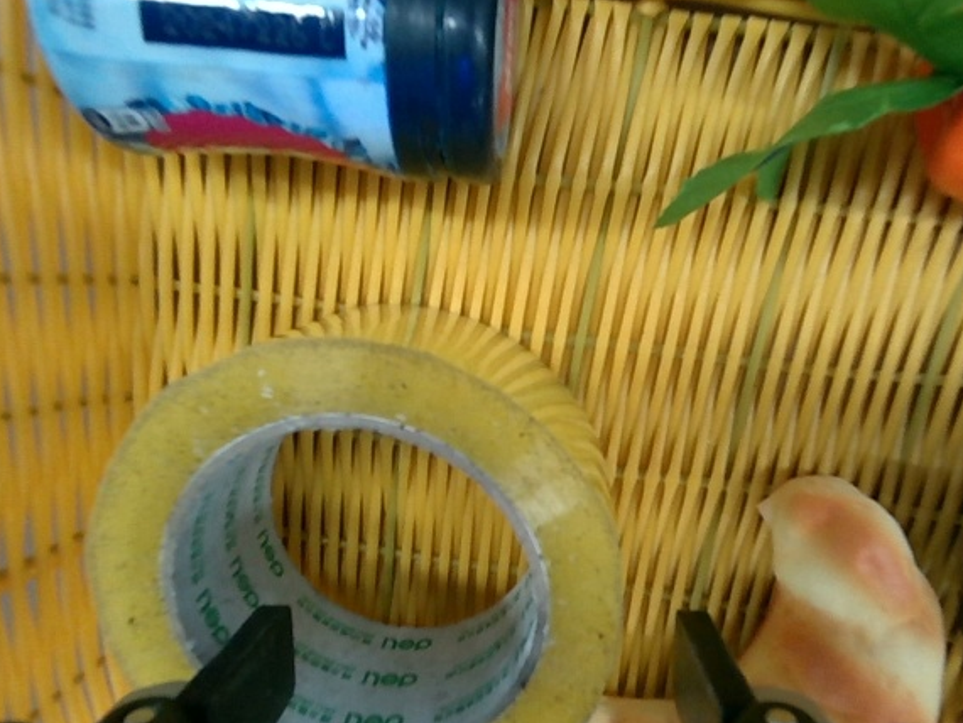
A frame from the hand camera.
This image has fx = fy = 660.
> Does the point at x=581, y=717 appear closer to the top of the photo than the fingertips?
no
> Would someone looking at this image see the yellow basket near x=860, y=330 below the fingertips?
no
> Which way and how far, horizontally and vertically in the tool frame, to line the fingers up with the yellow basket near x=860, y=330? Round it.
right 4in / up 3in
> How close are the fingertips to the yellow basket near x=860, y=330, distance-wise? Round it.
5in
